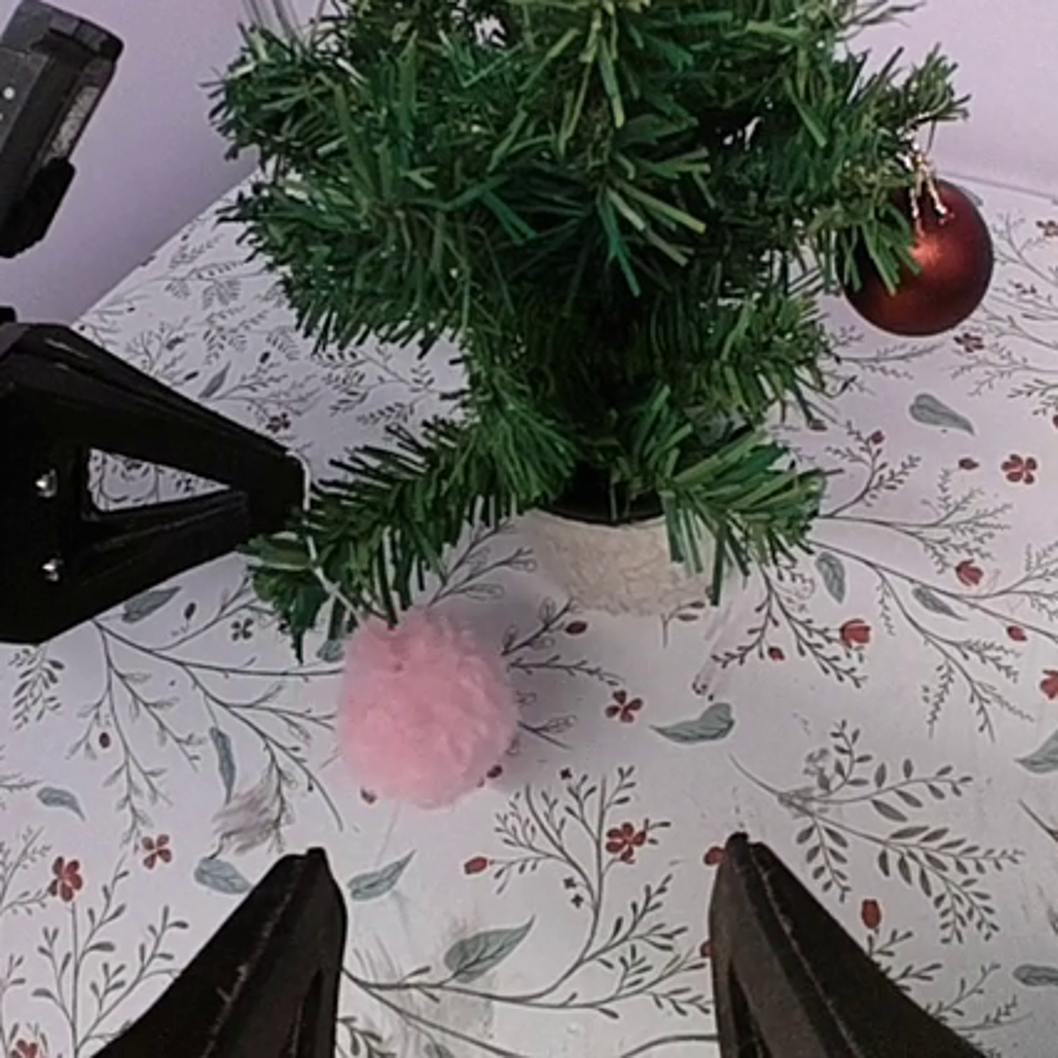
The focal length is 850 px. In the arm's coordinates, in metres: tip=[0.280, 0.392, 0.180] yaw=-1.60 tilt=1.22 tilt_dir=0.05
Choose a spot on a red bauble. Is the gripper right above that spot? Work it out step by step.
Red bauble: pixel (935, 299)
Spot straight below the gripper: (649, 1021)
Offset right in the picture ≈ 0.111 m
Offset up in the picture ≈ 0.150 m
Picture right, in the arm's axes = (cos(yaw), sin(yaw)) = (cos(-1.60), sin(-1.60)) = (-0.029, -1.000)
Picture up, in the arm's axes = (-sin(yaw), cos(yaw)) = (1.000, -0.029)
Move = offset right × picture right + offset up × picture up = 0.111 × (-0.029, -1.000) + 0.150 × (1.000, -0.029) = (0.147, -0.115) m
Goal = tip + move = (0.280, 0.392) + (0.147, -0.115) = (0.427, 0.277) m
Length of the move = √(0.147² + (-0.115)²) = 0.187 m
Lined up (within 0.02 m)? 0.187 ≥ 0.02, so no
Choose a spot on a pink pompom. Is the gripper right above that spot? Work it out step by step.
Pink pompom: pixel (425, 699)
Spot straight below the gripper: (649, 1021)
Offset right in the picture ≈ -0.051 m
Offset up in the picture ≈ 0.090 m
Picture right, in the arm's axes = (cos(yaw), sin(yaw)) = (cos(-1.60), sin(-1.60)) = (-0.029, -1.000)
Picture up, in the arm's axes = (-sin(yaw), cos(yaw)) = (1.000, -0.029)
Move = offset right × picture right + offset up × picture up = -0.051 × (-0.029, -1.000) + 0.090 × (1.000, -0.029) = (0.091, 0.048) m
Goal = tip + move = (0.280, 0.392) + (0.091, 0.048) = (0.371, 0.440) m
Length of the move = √(0.091² + 0.048²) = 0.103 m
Lined up (within 0.02 m)? 0.103 ≥ 0.02, so no
